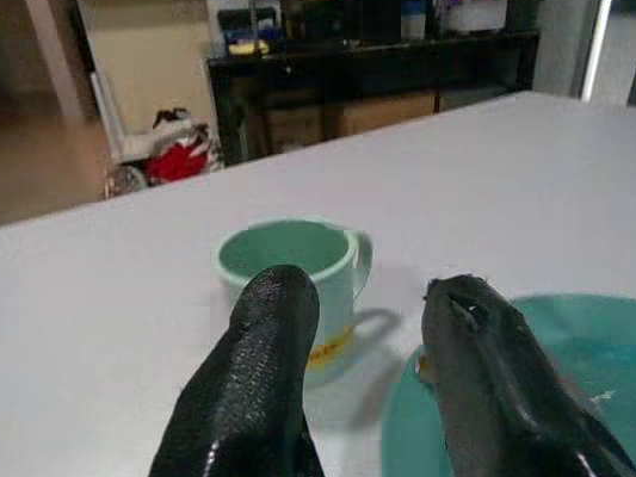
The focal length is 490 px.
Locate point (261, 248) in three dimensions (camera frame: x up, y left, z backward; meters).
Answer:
(-0.007, 0.035, -0.310)

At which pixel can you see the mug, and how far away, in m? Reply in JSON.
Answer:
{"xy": [334, 302], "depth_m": 0.268}

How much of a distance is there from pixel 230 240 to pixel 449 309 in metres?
0.225

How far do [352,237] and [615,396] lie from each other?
0.535ft

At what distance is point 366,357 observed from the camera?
0.300 metres

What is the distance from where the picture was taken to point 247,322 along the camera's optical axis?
7.6 centimetres

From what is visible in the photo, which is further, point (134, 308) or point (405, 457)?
point (134, 308)

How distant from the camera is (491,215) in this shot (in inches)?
18.33

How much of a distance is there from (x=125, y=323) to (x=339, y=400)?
17.1 cm

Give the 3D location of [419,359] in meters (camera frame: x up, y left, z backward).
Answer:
(-0.063, -0.053, -0.250)

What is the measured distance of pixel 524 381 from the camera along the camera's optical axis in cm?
6.3

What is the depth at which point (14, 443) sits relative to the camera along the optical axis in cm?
26.1

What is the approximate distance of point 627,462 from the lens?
59 millimetres

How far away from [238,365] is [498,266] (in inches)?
13.84

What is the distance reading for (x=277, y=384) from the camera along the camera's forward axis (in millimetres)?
65

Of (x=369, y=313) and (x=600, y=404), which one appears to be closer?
(x=600, y=404)

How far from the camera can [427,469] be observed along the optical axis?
20.4 cm
